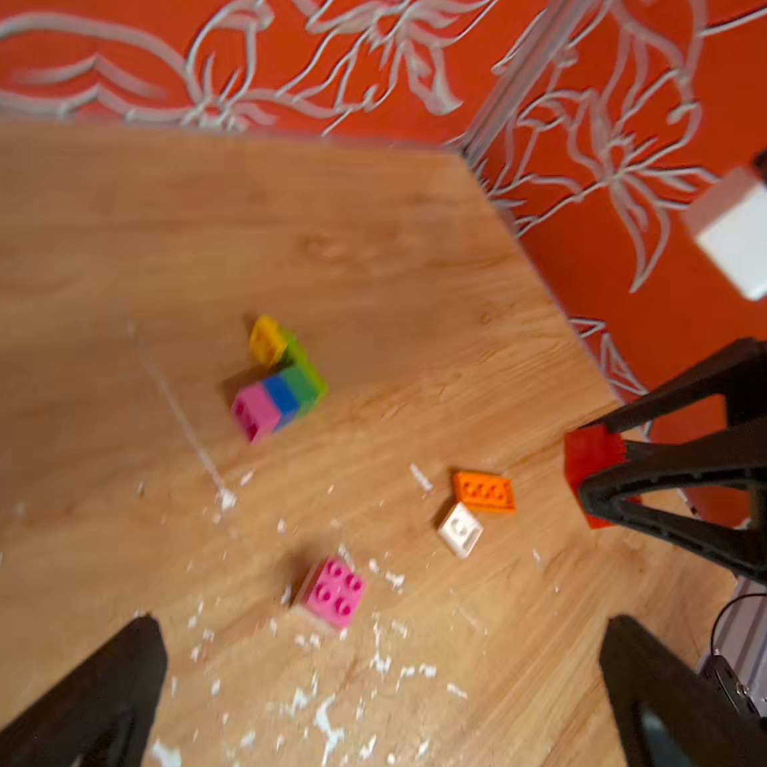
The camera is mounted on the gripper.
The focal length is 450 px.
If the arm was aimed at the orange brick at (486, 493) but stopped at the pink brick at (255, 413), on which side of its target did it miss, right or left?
Left.
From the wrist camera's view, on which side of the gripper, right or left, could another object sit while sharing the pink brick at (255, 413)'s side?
Left.
